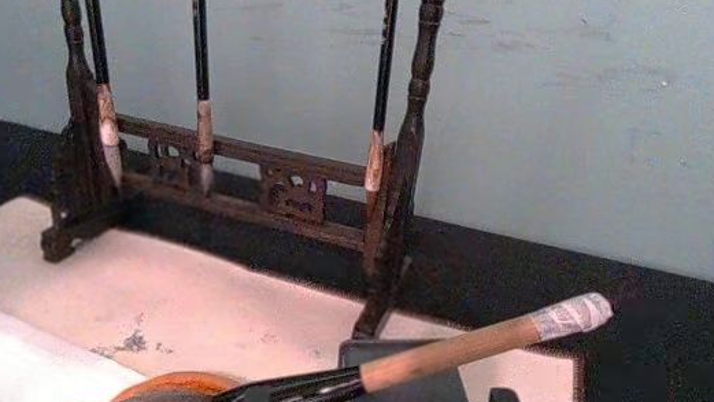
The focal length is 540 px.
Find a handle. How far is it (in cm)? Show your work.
Position in the image: (585, 312)
Edges: (362, 376), (610, 306)
Span in pixels = sqrt((610 - 362)**2 + (376 - 306)**2) = 258 px
Physical span ~ 11.4 cm
Depth = focal length * physical span / span in pixels = 540 * 11.4 / 258 = 23.9 cm
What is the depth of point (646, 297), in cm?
42.7
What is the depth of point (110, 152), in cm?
39.4
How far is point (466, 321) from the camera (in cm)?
38.8
